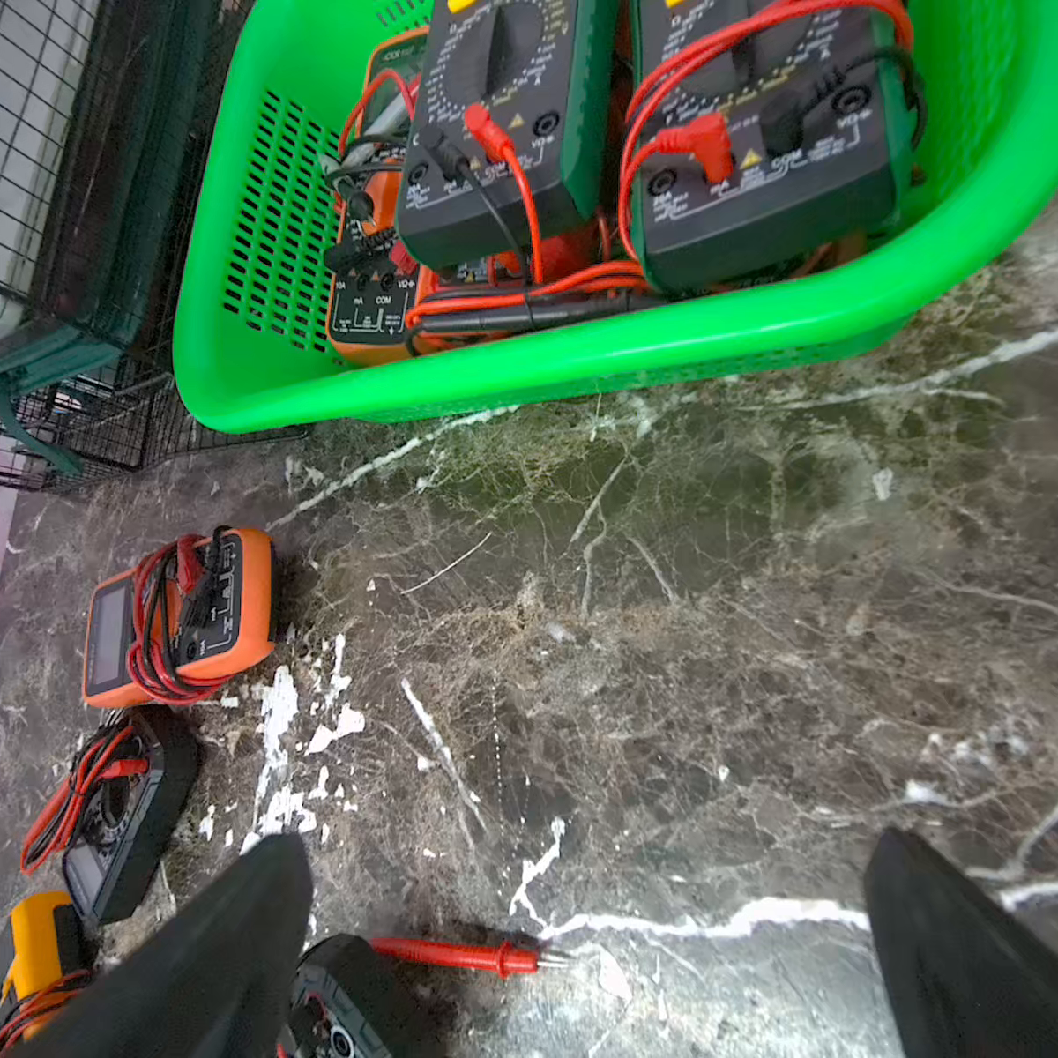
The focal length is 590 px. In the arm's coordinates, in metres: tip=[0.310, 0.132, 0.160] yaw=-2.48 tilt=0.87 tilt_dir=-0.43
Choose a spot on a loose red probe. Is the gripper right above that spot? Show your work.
Loose red probe: at (468, 957)
Going straight down, the gripper lands at: (781, 785)
Error right in the image ≈ -0.137 m
Error up in the image ≈ -0.072 m
Image right, in the arm's axes = (cos(yaw), sin(yaw)) = (cos(-2.48), sin(-2.48)) = (-0.789, -0.614)
Image up, in the arm's axes = (-sin(yaw), cos(yaw)) = (0.614, -0.789)
Move = error right × image right + error up × image up = -0.137 × (-0.789, -0.614) + (-0.072) × (0.614, -0.789) = (0.064, 0.141) m
New position = tip + move = (0.310, 0.132) + (0.064, 0.141) = (0.374, 0.273) m
Distance to move = √(0.064² + 0.141²) = 0.155 m
Lined up (within 0.02 m)? 0.155 ≥ 0.02, so no
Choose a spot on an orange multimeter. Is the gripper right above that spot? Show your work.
Orange multimeter: at (182, 619)
Going straight down, the gripper lands at: (781, 785)
Error right in the image ≈ -0.315 m
Error up in the image ≈ 0.071 m
Image right, in the arm's axes = (cos(yaw), sin(yaw)) = (cos(-2.48), sin(-2.48)) = (-0.789, -0.614)
Image up, in the arm's axes = (-sin(yaw), cos(yaw)) = (0.614, -0.789)
Move = error right × image right + error up × image up = -0.315 × (-0.789, -0.614) + 0.071 × (0.614, -0.789) = (0.292, 0.137) m
New position = tip + move = (0.310, 0.132) + (0.292, 0.137) = (0.602, 0.269) m
Distance to move = √(0.292² + 0.137²) = 0.323 m
Lined up (within 0.02 m)? 0.323 ≥ 0.02, so no
